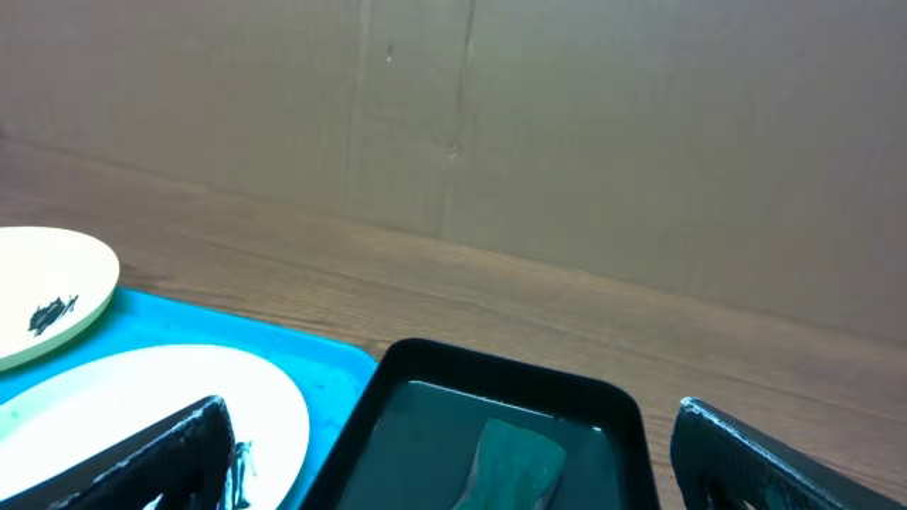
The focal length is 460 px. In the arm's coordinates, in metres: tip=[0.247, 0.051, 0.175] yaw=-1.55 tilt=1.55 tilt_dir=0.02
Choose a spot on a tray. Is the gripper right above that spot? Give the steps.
Tray: pixel (442, 387)
Going straight down, the gripper lands: below the image
Gap right in the image ≈ 0.017 m
Gap up in the image ≈ 0.215 m
Image right, in the arm's axes = (cos(yaw), sin(yaw)) = (cos(-1.55), sin(-1.55)) = (0.021, -1.000)
Image up, in the arm's axes = (-sin(yaw), cos(yaw)) = (1.000, 0.021)
Move = gap right × image right + gap up × image up = 0.017 × (0.021, -1.000) + 0.215 × (1.000, 0.021) = (0.215, -0.012) m
Target = tip + move = (0.247, 0.051) + (0.215, -0.012) = (0.462, 0.039) m
Distance to move = √(0.215² + (-0.012)²) = 0.215 m
Lined up (within 0.02 m)? 0.215 ≥ 0.02, so no
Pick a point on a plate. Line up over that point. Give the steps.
Plate: pixel (105, 398)
Going straight down, the gripper lands: below the image
Gap right in the image ≈ -0.214 m
Gap up in the image ≈ 0.164 m
Image right, in the arm's axes = (cos(yaw), sin(yaw)) = (cos(-1.55), sin(-1.55)) = (0.021, -1.000)
Image up, in the arm's axes = (-sin(yaw), cos(yaw)) = (1.000, 0.021)
Move = gap right × image right + gap up × image up = -0.214 × (0.021, -1.000) + 0.164 × (1.000, 0.021) = (0.160, 0.217) m
Target = tip + move = (0.247, 0.051) + (0.160, 0.217) = (0.407, 0.268) m
Distance to move = √(0.160² + 0.217²) = 0.270 m
Lined up before moving (within 0.02 m)? 0.270 ≥ 0.02, so no
